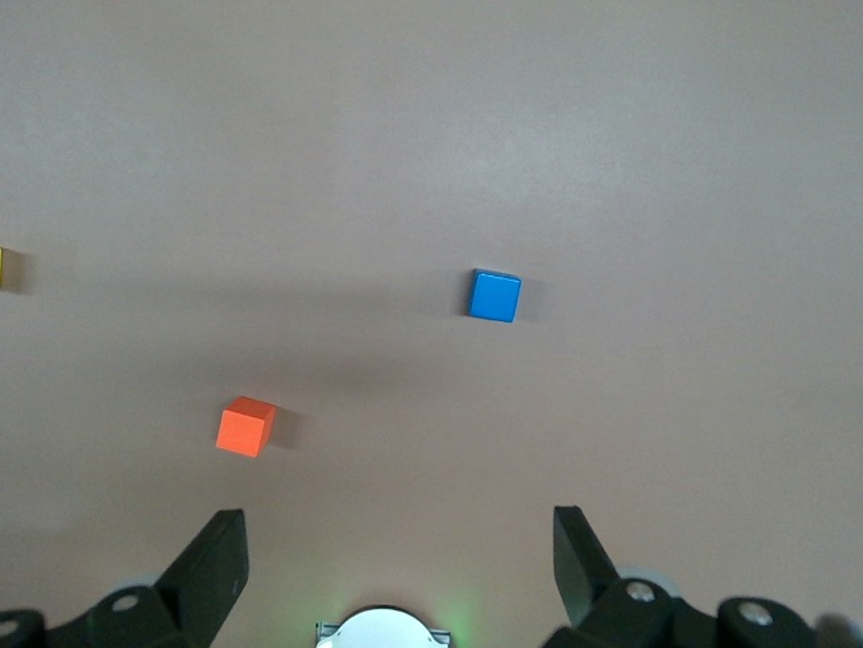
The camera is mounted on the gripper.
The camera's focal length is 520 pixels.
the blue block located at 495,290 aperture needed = 5.1 centimetres
